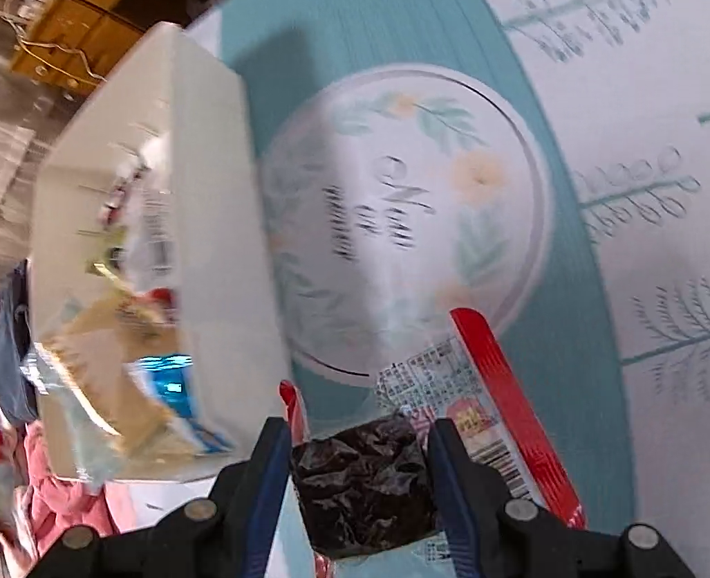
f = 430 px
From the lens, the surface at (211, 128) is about 0.246 m away.
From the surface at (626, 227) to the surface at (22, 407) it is 1.117 m.
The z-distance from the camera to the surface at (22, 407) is 0.740 m.
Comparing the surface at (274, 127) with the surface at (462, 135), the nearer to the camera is the surface at (462, 135).
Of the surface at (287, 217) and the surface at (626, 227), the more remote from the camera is the surface at (287, 217).
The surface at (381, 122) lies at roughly 0.246 m from the camera.
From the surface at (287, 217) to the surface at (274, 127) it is 0.074 m.
